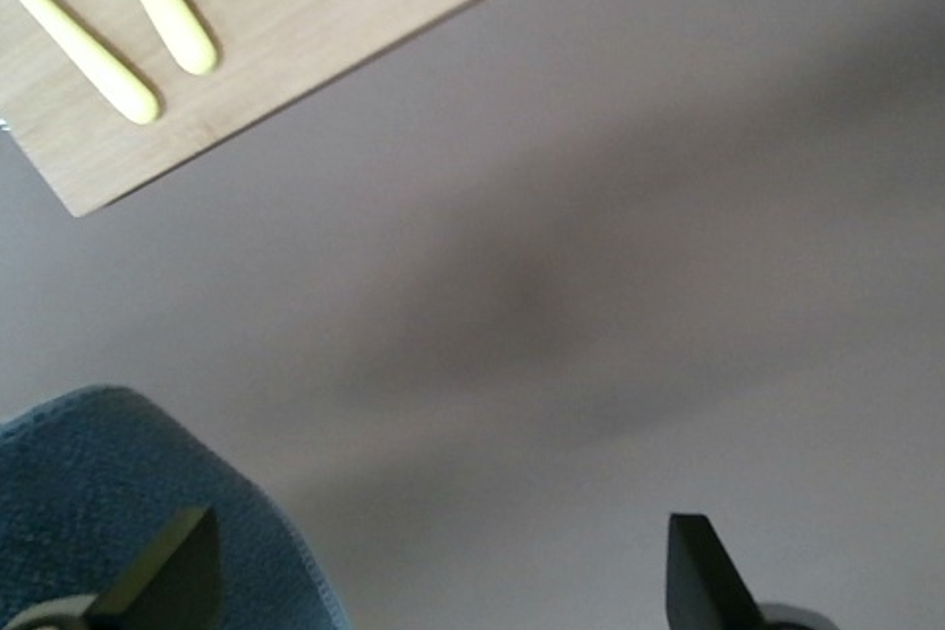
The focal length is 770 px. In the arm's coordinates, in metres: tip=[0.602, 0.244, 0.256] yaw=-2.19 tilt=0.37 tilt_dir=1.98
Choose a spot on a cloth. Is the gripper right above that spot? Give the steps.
Cloth: pixel (81, 534)
Going straight down, the gripper lands at: (569, 160)
Offset right in the image ≈ -0.081 m
Offset up in the image ≈ -0.004 m
Image right, in the arm's axes = (cos(yaw), sin(yaw)) = (cos(-2.19), sin(-2.19)) = (-0.580, -0.814)
Image up, in the arm's axes = (-sin(yaw), cos(yaw)) = (0.814, -0.580)
Move = offset right × image right + offset up × image up = -0.081 × (-0.580, -0.814) + (-0.004) × (0.814, -0.580) = (0.044, 0.068) m
New position = tip + move = (0.602, 0.244) + (0.044, 0.068) = (0.646, 0.312) m
Distance to move = √(0.044² + 0.068²) = 0.081 m
Lined up (within 0.02 m)? 0.081 ≥ 0.02, so no
